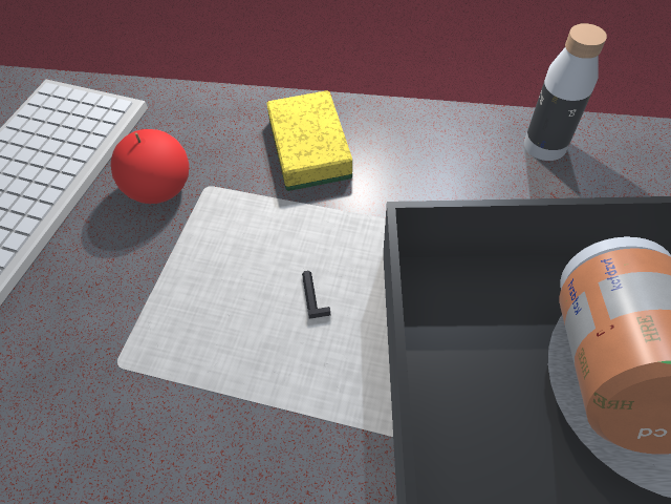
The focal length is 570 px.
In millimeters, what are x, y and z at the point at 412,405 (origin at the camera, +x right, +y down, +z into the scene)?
(59, 118, 435)

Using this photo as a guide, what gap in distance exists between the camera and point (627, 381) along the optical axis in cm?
32.5

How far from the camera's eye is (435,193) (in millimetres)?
556

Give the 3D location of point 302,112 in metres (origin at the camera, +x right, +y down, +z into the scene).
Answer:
(-0.034, -0.144, 0.585)

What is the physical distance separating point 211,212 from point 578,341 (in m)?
0.346

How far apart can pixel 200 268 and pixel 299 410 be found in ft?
0.532

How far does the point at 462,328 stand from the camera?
1.542ft

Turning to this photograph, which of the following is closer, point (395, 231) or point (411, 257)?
point (395, 231)

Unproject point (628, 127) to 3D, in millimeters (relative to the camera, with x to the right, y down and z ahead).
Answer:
(310, -131, 598)

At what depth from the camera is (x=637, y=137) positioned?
590mm

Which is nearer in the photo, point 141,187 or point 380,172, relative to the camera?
point 141,187

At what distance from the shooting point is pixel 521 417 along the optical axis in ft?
1.402

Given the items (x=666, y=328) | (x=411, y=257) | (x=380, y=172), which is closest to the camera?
(x=666, y=328)

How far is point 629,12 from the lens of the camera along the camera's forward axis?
2.058 meters

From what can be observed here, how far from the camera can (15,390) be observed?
0.455 m

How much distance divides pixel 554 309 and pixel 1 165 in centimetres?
54.7

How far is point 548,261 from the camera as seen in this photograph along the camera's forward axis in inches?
19.83

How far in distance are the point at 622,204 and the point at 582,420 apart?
0.561 feet

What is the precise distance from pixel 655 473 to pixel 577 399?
0.219 feet

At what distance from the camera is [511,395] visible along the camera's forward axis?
1.434ft

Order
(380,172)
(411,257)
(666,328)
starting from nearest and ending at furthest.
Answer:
(666,328) → (411,257) → (380,172)

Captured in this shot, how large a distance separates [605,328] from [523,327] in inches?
4.52

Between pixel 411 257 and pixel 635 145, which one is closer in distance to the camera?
pixel 411 257
